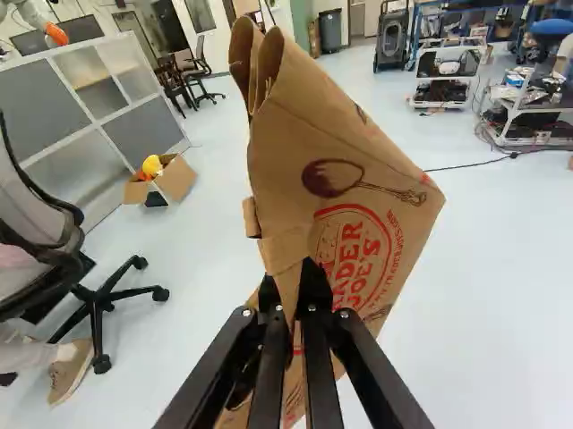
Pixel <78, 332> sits 114.0 cm from the camera.
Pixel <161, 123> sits 234.5 cm from the camera.
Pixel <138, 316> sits 117.5 cm from the camera.
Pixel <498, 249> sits 109.4 cm from the camera.
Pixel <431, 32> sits 368.8 cm from the camera.
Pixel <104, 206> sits 193.3 cm from the camera.
